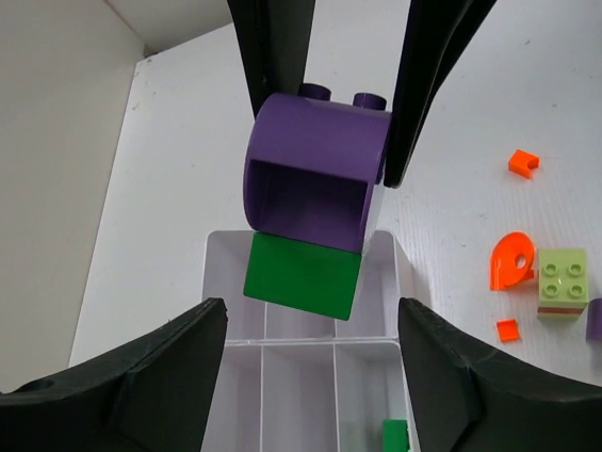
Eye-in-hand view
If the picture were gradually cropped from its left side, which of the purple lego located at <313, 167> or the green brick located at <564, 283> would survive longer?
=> the green brick
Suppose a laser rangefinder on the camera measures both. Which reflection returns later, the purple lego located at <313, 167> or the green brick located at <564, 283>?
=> the green brick
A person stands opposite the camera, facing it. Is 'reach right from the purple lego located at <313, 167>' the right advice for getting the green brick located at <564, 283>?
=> no
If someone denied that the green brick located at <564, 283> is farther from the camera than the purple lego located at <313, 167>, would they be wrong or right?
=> wrong
